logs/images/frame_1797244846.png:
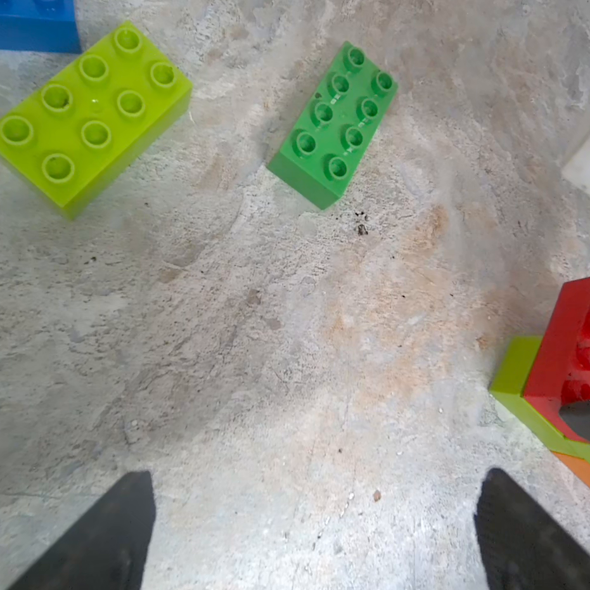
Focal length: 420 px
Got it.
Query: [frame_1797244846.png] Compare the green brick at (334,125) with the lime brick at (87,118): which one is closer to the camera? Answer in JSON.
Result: {"estimate": "lime brick"}
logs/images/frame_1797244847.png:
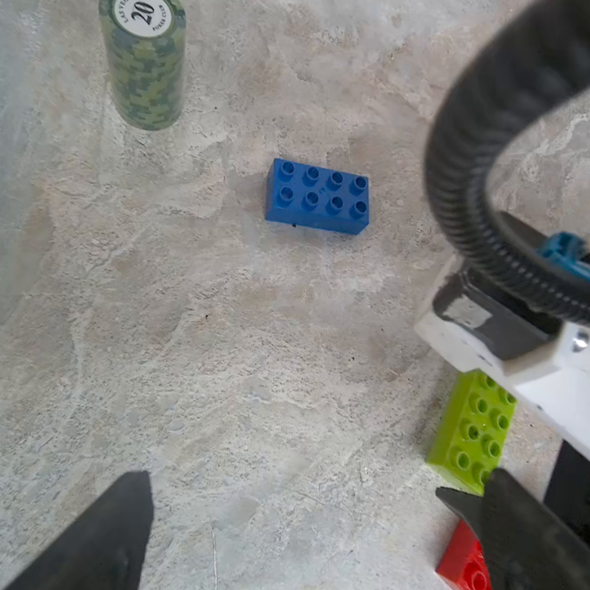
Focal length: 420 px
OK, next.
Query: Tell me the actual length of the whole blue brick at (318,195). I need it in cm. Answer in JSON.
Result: {"estimate_cm": 6.5}
